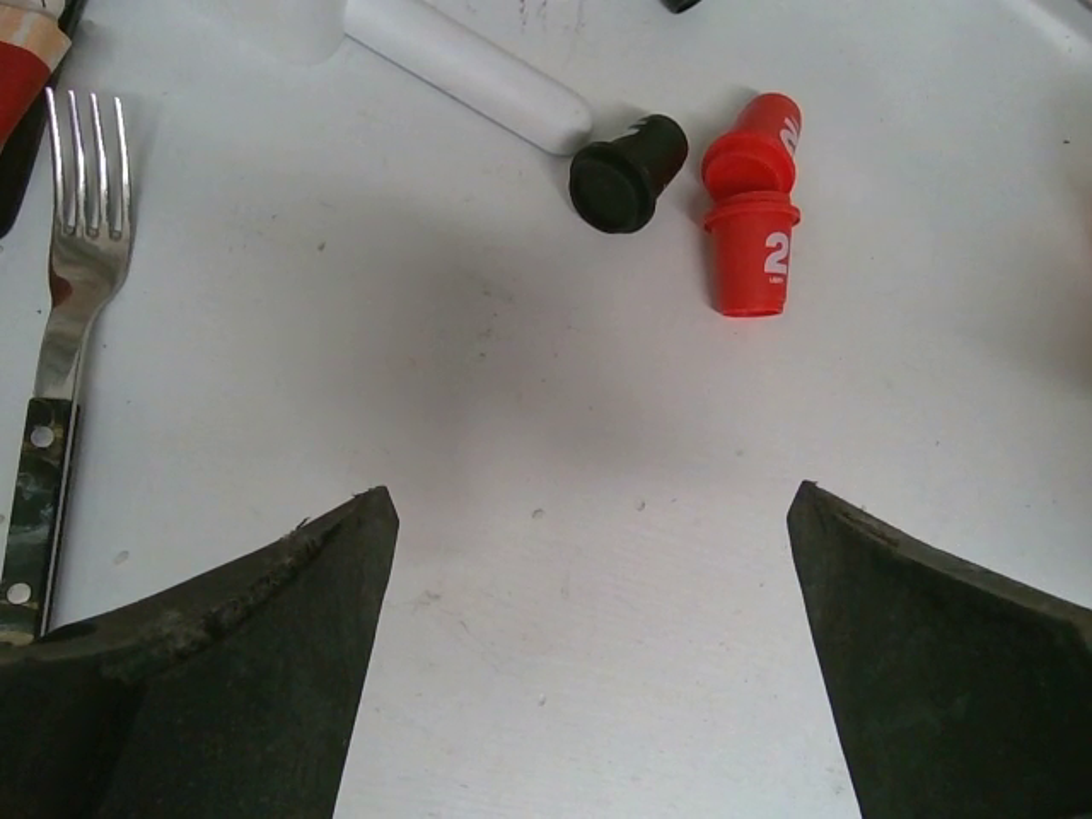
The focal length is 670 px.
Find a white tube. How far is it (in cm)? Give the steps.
Location: (422, 41)
Edges: (454, 96), (486, 41)
Size in pixels = sqrt((486 - 454)**2 + (96 - 41)**2) = 64 px
True size ~ 2.4 cm
Depth = focal length * true size / size in pixels = 670 * 2.4 / 64 = 25.1 cm
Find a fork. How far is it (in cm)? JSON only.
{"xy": [92, 209], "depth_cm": 22.4}
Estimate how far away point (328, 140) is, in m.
0.249
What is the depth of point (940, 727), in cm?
8.6
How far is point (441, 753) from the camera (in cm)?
22.1
